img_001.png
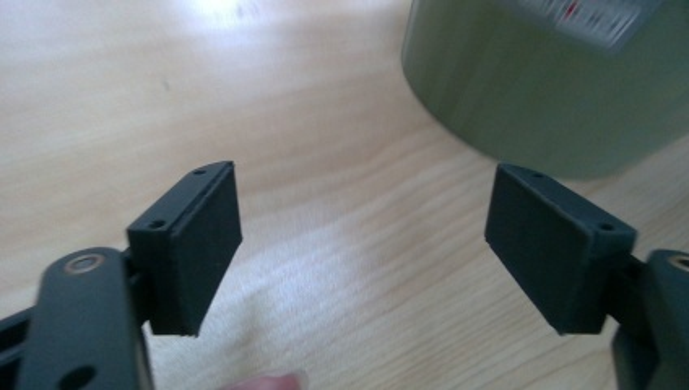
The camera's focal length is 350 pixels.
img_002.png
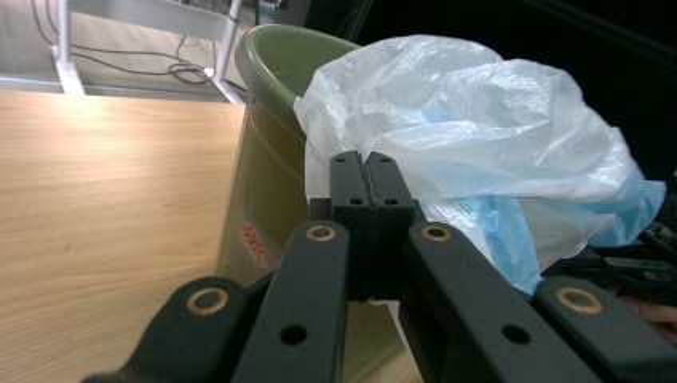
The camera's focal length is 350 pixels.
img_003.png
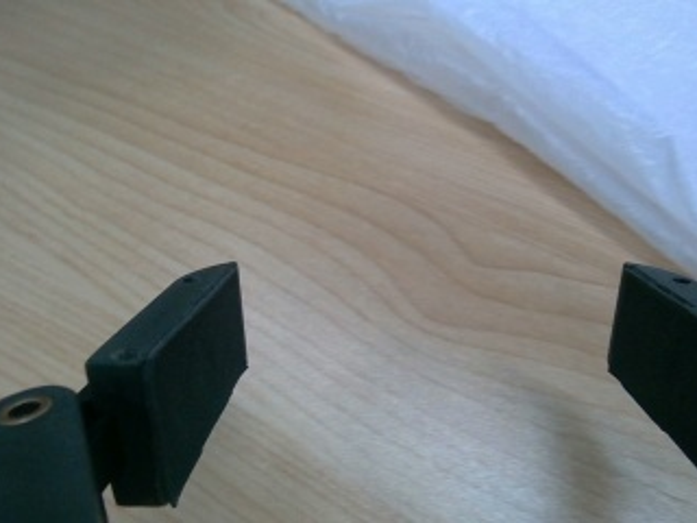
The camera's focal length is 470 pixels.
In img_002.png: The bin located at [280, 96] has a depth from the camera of 13 cm.
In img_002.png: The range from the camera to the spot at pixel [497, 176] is 13 cm.
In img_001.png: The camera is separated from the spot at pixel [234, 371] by 12 cm.
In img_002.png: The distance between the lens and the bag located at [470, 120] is 14 cm.
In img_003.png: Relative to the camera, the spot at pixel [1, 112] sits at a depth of 23 cm.
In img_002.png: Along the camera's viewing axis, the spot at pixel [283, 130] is 14 cm out.
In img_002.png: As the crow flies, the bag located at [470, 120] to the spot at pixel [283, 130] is 8 cm.
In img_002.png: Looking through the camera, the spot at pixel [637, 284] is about 24 cm away.
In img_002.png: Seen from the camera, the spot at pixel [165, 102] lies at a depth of 48 cm.
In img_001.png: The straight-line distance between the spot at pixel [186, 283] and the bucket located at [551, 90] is 15 cm.
